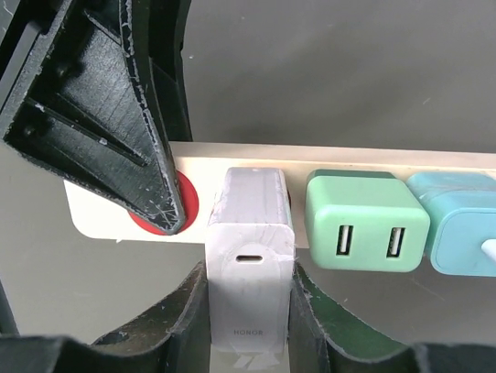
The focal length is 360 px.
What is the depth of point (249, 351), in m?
0.135
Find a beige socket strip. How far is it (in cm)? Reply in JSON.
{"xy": [205, 162], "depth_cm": 16.2}
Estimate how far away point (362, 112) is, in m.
0.231
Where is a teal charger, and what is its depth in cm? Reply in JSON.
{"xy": [472, 210], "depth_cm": 12.6}
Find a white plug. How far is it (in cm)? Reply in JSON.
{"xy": [250, 233], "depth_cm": 11.6}
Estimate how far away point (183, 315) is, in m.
0.091
